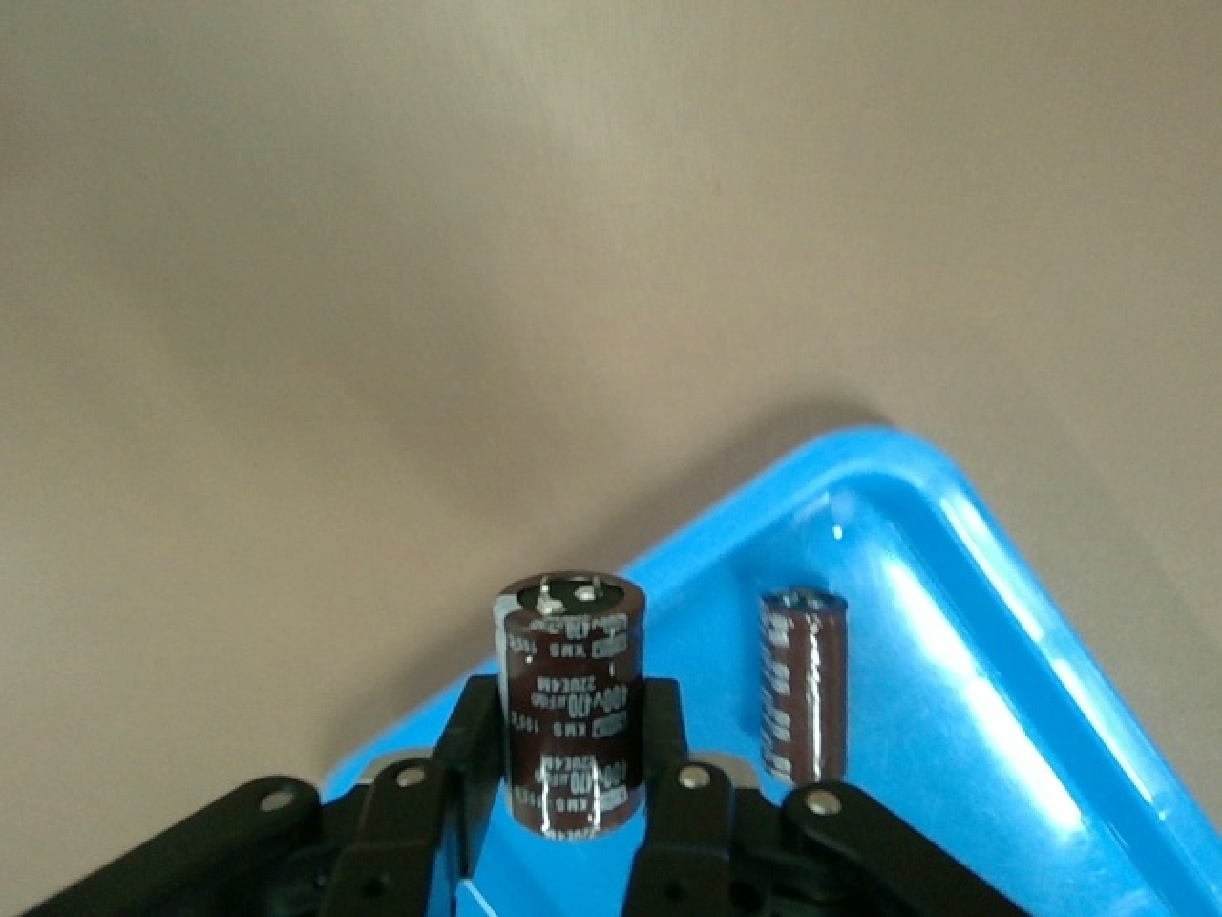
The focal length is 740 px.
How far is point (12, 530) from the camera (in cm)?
30.1
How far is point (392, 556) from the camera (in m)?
0.285
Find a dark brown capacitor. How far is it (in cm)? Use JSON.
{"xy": [571, 705], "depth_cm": 13.8}
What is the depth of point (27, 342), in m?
0.291
